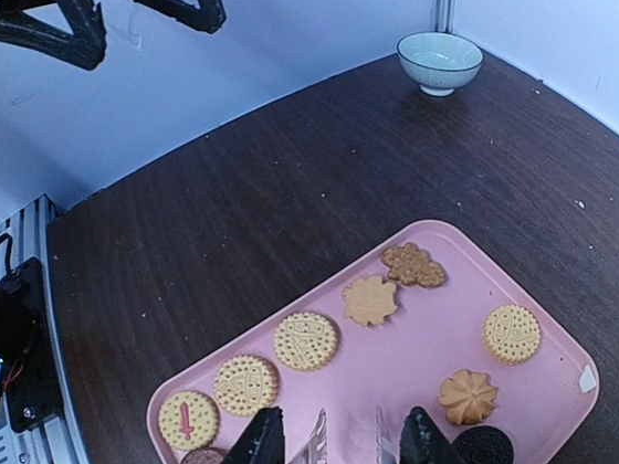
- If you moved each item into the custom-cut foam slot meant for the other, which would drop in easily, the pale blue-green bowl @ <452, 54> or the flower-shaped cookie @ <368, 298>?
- the flower-shaped cookie
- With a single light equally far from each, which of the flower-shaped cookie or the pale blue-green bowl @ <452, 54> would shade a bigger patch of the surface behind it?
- the pale blue-green bowl
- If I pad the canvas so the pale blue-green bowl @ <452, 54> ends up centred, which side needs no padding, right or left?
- left
